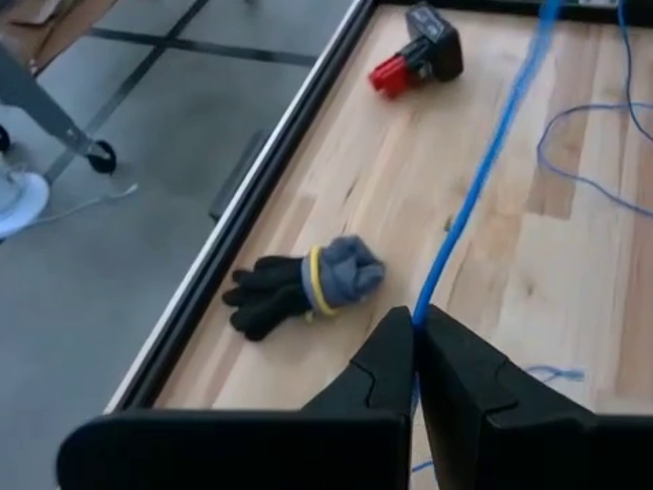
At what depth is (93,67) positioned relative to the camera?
7.187 feet

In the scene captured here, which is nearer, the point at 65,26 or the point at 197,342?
the point at 197,342

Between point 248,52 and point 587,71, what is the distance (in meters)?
1.761

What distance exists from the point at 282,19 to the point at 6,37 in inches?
42.19

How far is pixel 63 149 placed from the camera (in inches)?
75.64

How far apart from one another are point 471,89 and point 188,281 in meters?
0.400

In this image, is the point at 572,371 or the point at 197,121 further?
the point at 197,121

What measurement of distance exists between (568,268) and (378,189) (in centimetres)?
21.0

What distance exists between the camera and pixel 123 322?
1.434 metres

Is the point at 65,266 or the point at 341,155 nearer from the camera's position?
the point at 341,155

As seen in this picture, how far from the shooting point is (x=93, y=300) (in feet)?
4.931

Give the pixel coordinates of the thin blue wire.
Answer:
(468, 204)

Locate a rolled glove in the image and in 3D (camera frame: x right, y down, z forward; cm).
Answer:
(307, 284), at (-1.6, 3.4, 39.4)

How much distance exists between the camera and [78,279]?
156.0 centimetres

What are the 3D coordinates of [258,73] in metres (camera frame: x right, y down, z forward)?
(-0.286, -0.731, 1.924)

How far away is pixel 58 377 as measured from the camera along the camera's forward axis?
138.7 cm

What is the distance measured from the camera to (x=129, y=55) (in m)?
2.187

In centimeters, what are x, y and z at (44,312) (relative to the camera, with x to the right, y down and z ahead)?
(-90.8, 22.0, 152.1)

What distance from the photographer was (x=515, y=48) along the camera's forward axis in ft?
1.832
